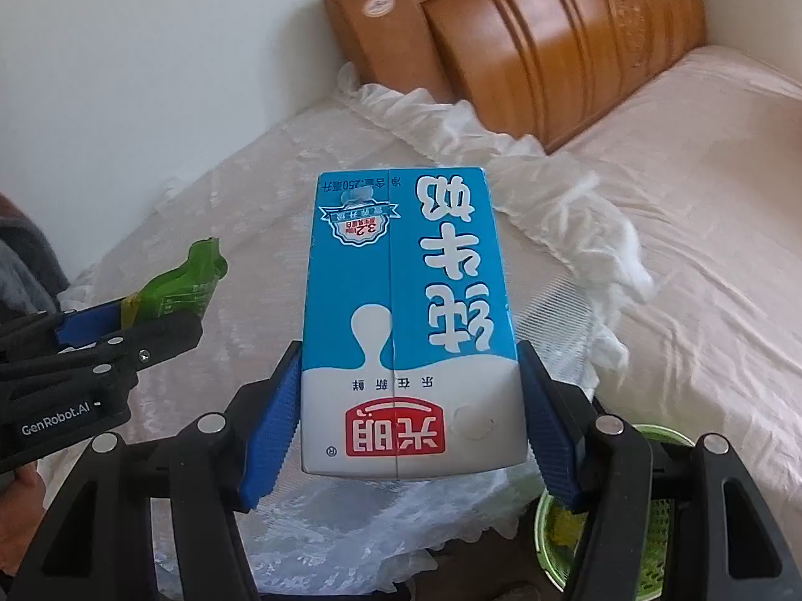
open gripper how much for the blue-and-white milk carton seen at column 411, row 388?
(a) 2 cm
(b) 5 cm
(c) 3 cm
(b) 5 cm
